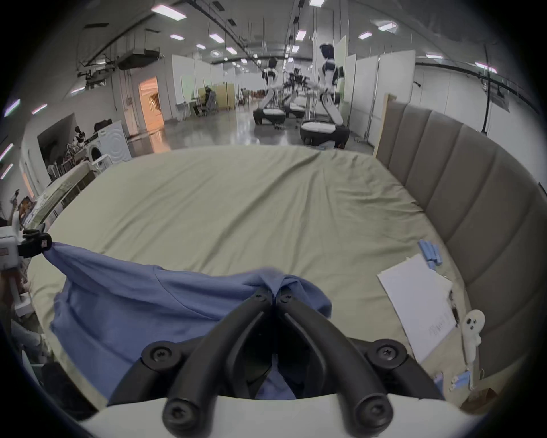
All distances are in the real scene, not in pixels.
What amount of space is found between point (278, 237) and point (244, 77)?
8.113 metres

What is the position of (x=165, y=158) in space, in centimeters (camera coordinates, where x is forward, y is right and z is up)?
(74.7, -61.4, 34.3)

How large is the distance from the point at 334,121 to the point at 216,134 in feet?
7.835

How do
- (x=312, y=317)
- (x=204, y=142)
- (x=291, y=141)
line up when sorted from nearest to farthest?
(x=312, y=317) < (x=291, y=141) < (x=204, y=142)

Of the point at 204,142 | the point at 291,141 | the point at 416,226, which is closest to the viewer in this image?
the point at 416,226

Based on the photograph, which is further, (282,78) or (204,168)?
(282,78)

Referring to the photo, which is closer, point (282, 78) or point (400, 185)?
point (400, 185)

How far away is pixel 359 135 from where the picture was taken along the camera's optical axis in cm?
285.8

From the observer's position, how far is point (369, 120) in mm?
2357

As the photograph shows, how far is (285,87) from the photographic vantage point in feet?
9.068

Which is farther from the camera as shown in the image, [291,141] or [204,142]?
[204,142]

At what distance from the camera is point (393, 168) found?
60.5 cm

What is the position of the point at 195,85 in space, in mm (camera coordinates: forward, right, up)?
(5319, -3679, 6312)

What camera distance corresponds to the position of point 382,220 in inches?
15.26

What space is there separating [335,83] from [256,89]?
5920 millimetres

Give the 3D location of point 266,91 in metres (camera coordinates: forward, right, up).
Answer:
(2.879, -0.160, 2.837)

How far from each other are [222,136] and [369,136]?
9.398 feet

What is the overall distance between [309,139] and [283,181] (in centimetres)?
193.1

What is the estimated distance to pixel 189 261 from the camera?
0.299 meters

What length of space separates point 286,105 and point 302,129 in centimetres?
268.8

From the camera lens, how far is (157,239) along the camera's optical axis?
33.5 centimetres

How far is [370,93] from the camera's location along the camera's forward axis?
2.072m

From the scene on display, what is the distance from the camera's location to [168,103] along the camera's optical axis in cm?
479.8
